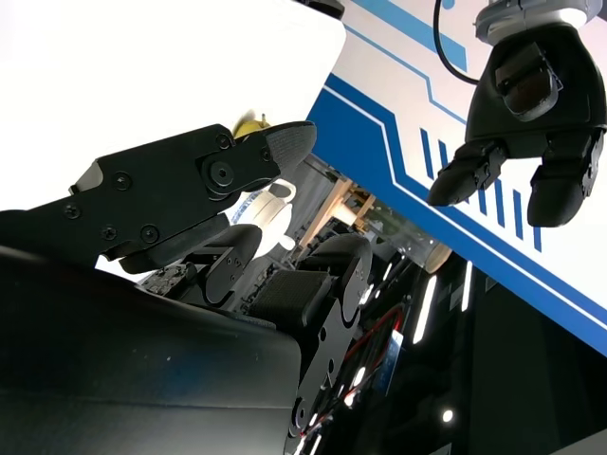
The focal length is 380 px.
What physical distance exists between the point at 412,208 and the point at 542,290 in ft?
1.614

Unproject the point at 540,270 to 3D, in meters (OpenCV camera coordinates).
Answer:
(0.744, 0.128, 1.178)

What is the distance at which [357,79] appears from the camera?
3.890ft

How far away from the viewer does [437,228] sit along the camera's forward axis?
1.270 m

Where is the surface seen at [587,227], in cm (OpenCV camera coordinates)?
(81.2, -0.7, 106.7)

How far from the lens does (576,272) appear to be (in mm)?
1131

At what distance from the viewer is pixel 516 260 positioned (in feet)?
3.933

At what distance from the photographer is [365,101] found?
1205 millimetres

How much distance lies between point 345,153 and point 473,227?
49.4 cm

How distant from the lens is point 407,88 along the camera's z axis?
113.5 cm

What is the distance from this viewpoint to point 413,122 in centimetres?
116.8

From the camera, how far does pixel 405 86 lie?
1133 millimetres

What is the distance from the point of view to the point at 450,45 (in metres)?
1.050

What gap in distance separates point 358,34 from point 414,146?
0.382 metres

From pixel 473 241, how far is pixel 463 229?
0.168ft

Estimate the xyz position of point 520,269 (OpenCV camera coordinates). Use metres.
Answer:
(0.694, 0.128, 1.204)
